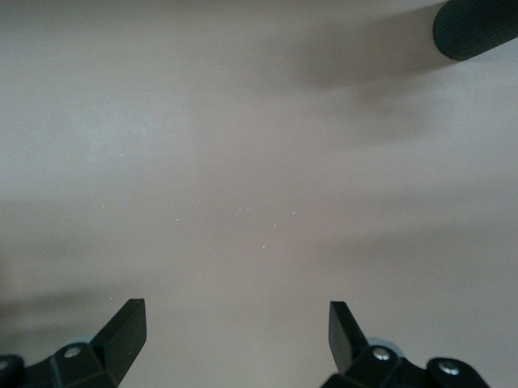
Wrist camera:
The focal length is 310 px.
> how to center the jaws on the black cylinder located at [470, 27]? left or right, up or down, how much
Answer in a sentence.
Aligning the claw with the black cylinder located at [470, 27] in the gripper's frame takes 27.5 centimetres right and 24.1 centimetres up.
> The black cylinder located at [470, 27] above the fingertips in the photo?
Yes.
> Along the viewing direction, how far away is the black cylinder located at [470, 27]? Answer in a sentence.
From the viewpoint of this photo, the black cylinder located at [470, 27] is 38.7 centimetres away.
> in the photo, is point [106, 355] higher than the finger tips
No.
